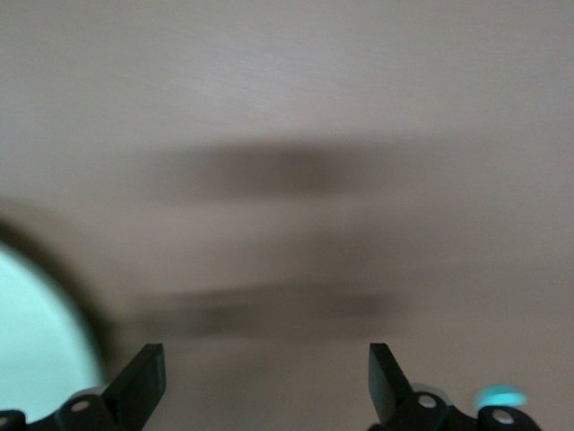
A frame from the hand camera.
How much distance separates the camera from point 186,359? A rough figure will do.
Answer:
about 22 centimetres
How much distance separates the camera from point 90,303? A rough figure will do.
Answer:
about 20 centimetres
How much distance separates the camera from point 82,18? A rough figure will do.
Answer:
about 17 centimetres
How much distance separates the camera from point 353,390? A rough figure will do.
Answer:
about 23 centimetres
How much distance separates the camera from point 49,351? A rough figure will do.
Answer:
about 20 centimetres
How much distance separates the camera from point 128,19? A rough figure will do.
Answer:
about 17 centimetres
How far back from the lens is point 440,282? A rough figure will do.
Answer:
about 21 centimetres
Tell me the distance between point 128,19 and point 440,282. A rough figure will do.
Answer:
about 22 centimetres
